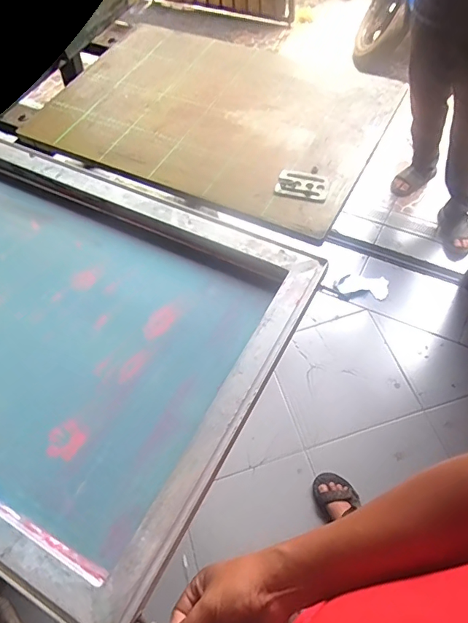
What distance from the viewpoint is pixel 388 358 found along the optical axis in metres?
1.567

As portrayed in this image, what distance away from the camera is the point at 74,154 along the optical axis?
77.5 cm

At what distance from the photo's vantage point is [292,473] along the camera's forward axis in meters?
1.350

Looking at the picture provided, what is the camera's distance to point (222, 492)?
134.9cm

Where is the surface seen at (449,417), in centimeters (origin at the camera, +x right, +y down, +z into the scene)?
(66.8, 33.0, 138.7)

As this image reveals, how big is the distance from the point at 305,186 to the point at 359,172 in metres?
0.086

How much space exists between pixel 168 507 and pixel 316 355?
117.3 centimetres

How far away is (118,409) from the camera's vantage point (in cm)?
52.6

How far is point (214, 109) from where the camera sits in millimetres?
808

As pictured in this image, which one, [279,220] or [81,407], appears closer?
[81,407]

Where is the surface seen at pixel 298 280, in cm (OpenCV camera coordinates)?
(8.2, -4.0, 57.1)

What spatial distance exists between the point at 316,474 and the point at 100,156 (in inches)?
42.38

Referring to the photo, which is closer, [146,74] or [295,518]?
[146,74]

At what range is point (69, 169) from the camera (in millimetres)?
707

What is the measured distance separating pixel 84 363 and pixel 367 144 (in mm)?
546

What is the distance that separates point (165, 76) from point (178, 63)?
0.046 meters

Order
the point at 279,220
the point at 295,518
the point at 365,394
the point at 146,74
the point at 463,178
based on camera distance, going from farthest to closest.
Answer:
the point at 463,178
the point at 365,394
the point at 295,518
the point at 146,74
the point at 279,220

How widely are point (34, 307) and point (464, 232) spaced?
1.621 metres

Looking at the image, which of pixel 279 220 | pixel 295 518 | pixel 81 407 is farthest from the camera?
pixel 295 518

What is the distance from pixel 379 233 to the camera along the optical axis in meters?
1.823

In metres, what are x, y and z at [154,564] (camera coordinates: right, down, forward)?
(-0.075, 0.240, 0.425)

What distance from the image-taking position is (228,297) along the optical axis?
1.953ft

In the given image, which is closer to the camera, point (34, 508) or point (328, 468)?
point (34, 508)
